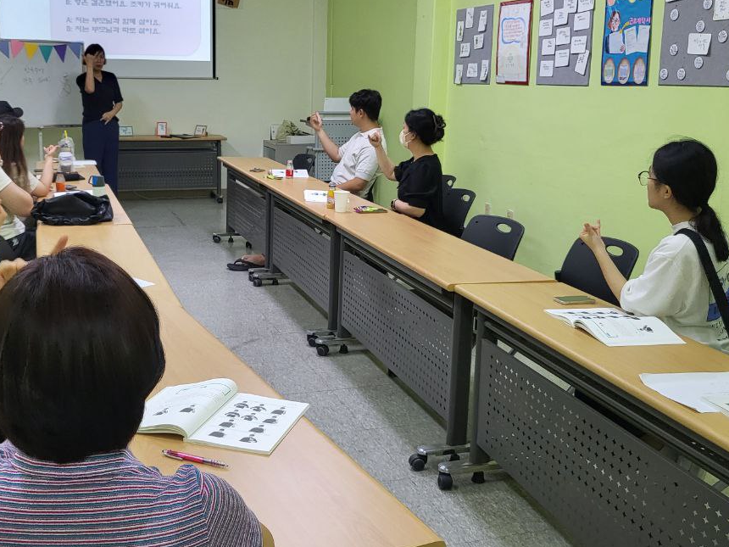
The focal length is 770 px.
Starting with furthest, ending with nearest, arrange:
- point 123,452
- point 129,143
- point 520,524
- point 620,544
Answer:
point 129,143 → point 520,524 → point 620,544 → point 123,452

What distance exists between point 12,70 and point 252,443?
22.5 feet

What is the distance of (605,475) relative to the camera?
2161 mm

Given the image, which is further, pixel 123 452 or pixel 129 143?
pixel 129 143

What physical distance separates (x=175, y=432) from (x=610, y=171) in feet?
11.3

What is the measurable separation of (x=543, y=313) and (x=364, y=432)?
1.01m

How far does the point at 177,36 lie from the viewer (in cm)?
798

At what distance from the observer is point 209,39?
319 inches

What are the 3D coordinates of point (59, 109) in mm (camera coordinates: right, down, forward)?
(-3083, -1652, 7448)

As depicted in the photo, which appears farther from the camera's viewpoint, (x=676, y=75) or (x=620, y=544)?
(x=676, y=75)

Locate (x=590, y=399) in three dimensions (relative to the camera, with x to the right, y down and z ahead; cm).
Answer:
(70, 39, 248)

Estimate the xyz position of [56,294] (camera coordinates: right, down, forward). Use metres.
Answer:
(-0.37, 0.03, 0.89)

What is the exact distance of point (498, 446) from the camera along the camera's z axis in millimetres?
2678

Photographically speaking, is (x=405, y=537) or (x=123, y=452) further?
(x=405, y=537)

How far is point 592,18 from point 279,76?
4.71m

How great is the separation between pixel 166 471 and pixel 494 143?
446cm

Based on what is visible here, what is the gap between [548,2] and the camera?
4803mm

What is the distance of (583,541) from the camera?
227cm

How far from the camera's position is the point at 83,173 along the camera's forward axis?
5.21 m

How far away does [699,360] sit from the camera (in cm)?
212

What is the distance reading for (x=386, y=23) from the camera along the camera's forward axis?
703 centimetres

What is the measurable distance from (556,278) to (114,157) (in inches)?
213

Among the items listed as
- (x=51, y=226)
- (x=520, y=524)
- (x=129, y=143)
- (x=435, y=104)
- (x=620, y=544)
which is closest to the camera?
(x=620, y=544)
